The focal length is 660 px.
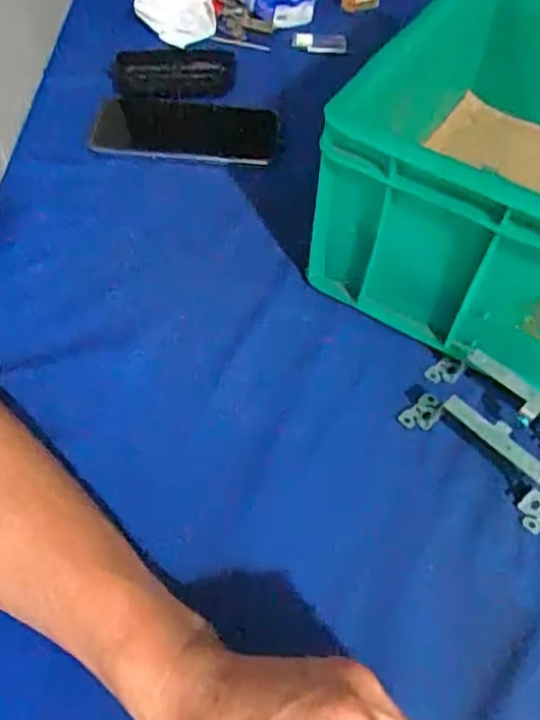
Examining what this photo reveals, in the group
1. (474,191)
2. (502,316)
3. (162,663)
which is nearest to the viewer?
(162,663)

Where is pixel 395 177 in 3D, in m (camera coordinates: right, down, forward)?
(0.070, -0.101, 0.370)

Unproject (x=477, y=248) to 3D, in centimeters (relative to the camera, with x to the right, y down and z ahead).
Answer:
(12.0, -6.4, 38.8)

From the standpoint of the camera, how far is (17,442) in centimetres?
34.0

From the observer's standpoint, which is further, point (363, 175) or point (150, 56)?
point (150, 56)

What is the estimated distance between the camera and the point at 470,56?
0.52 m

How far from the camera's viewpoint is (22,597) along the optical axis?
310 millimetres

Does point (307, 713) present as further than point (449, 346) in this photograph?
No

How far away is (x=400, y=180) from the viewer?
370 millimetres

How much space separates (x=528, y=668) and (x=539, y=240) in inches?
8.93

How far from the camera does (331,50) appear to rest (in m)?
0.66

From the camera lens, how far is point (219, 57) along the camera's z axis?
2.044ft

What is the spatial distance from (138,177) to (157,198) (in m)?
0.02

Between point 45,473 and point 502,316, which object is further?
point 502,316

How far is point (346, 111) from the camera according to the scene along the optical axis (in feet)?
1.25

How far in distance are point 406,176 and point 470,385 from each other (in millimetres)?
156

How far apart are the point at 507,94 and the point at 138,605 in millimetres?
500

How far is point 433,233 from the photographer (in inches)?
15.56

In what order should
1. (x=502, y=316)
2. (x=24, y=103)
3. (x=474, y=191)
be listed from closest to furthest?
(x=474, y=191), (x=502, y=316), (x=24, y=103)

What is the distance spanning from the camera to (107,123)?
589 millimetres

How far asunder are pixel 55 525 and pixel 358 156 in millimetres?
256

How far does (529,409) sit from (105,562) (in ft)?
0.87

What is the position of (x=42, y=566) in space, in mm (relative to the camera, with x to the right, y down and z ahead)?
(-107, 97, 302)
